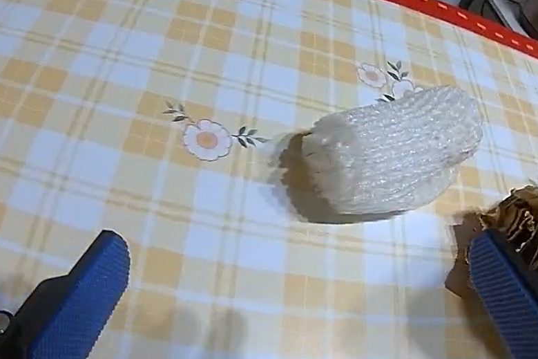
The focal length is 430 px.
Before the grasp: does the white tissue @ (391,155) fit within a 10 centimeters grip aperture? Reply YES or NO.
YES
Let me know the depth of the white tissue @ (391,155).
The camera is 22.9 centimeters from the white tissue @ (391,155).
